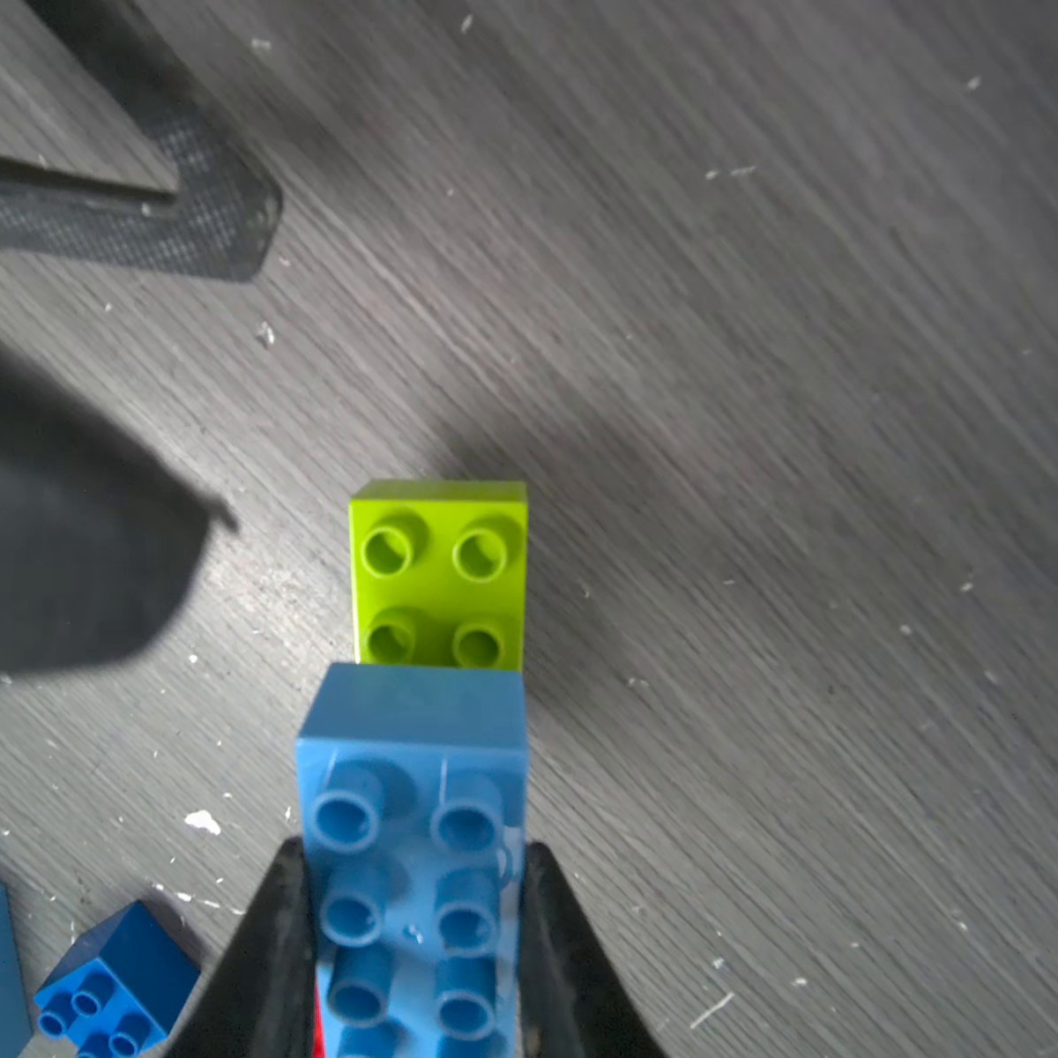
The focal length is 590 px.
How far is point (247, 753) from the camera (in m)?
0.17
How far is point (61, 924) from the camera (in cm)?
19.4
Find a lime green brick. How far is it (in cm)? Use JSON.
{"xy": [434, 534], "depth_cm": 9.4}
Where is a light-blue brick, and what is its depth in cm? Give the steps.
Pixel: (410, 743)
Edges: (308, 860), (523, 860)
Size in the image = 523 - 308 = 215 px
True size ≈ 2.8 cm
Distance from the camera = focal length * true size / size in the image = 590 * 2.8 / 215 = 7.7 cm
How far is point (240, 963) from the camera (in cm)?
7.0
